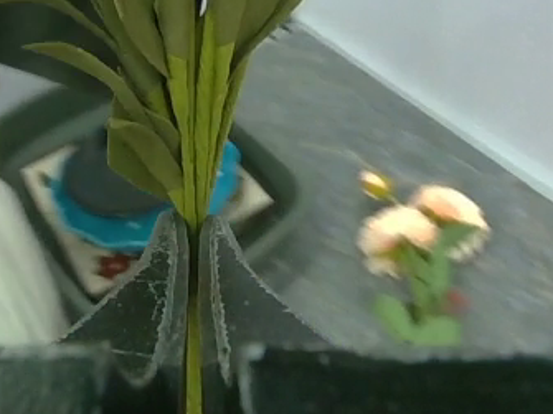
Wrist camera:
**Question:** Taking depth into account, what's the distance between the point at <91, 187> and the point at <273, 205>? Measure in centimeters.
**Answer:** About 18.7 cm.

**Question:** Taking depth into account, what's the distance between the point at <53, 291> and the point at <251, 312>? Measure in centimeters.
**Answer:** About 50.7 cm.

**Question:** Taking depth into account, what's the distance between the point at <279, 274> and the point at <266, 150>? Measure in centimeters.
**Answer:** About 13.0 cm.

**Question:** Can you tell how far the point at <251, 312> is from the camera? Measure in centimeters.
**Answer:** About 9.2 cm.

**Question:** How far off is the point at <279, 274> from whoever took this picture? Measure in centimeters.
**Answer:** About 65.2 cm.

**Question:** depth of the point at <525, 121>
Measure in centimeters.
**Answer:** About 72.0 cm.

